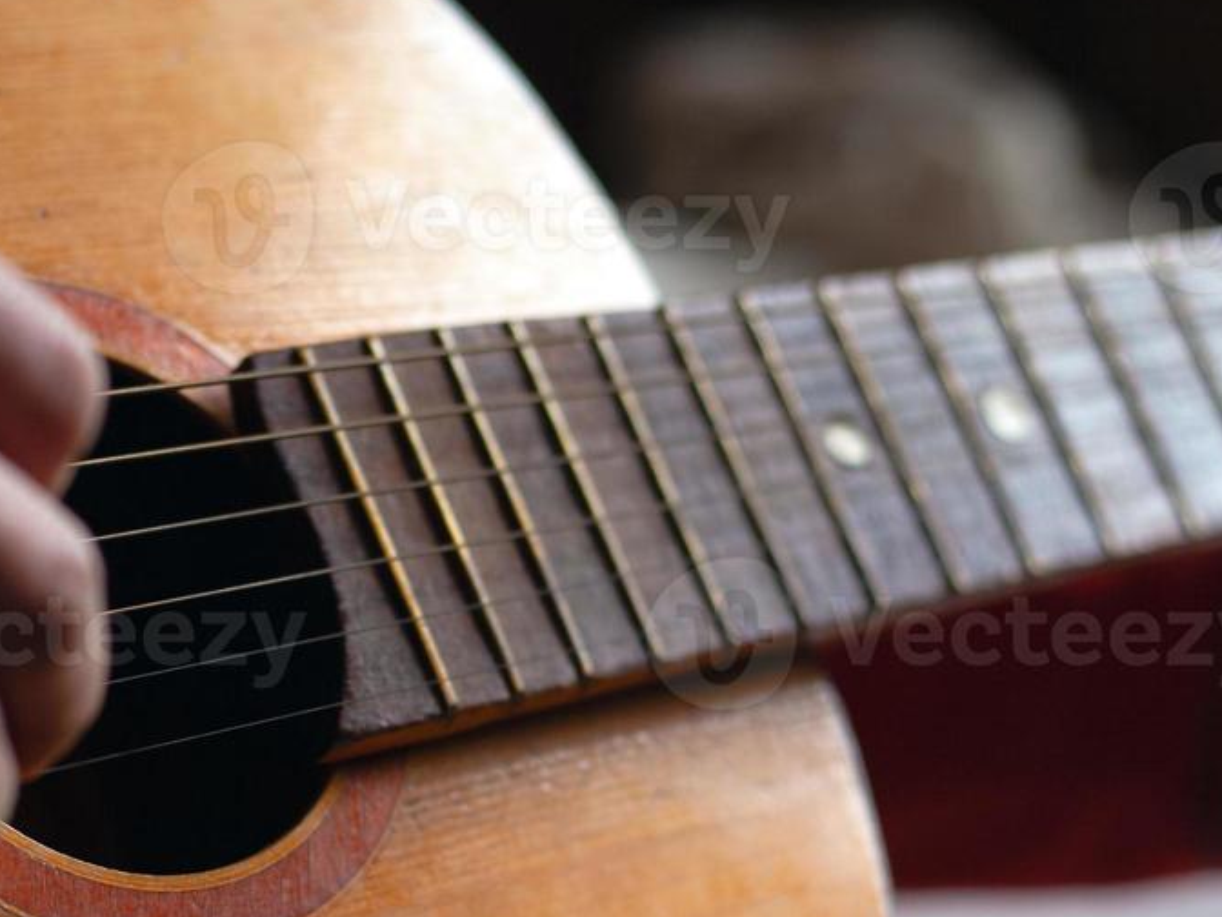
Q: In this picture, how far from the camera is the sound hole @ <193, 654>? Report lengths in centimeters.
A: Looks like 35.5 cm.
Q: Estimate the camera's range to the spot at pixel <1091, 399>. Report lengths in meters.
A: Depth: 0.458 m.
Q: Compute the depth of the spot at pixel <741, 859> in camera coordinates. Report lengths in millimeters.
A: Estimated at 387 mm.
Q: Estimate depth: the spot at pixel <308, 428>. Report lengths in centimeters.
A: It's roughly 36.3 cm from the lens.
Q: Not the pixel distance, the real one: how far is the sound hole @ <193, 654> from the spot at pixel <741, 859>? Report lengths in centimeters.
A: About 9.9 cm, straight-line.
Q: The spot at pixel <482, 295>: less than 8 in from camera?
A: no
